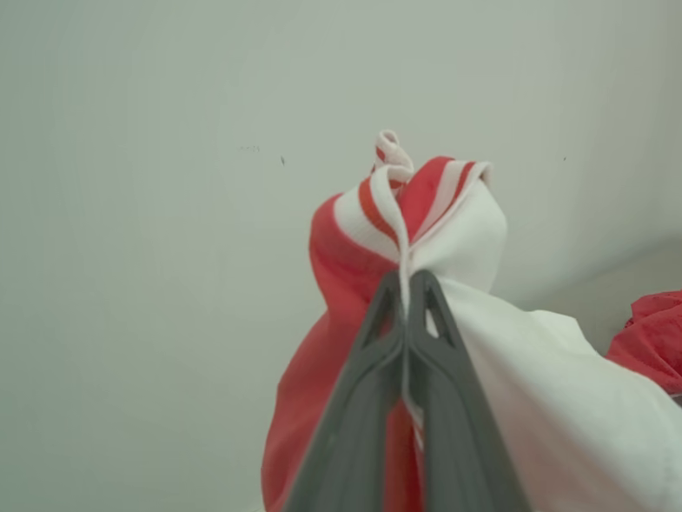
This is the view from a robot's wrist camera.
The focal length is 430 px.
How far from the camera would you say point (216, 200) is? In this image, the depth of point (216, 200) is roughly 19.7 inches.
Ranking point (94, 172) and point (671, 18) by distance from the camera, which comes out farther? Checking point (94, 172) against point (671, 18), the farther from the camera turns out to be point (671, 18).
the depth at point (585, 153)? From the viewpoint of this photo, point (585, 153) is 31.4 inches away.
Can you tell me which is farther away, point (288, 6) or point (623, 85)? Looking at point (288, 6) and point (623, 85), the one further back is point (623, 85).
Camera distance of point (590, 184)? The camera sees point (590, 184) at a depth of 33.0 inches.
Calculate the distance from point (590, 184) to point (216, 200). The estimated distance from point (216, 200) to point (590, 184) is 29.9 inches.
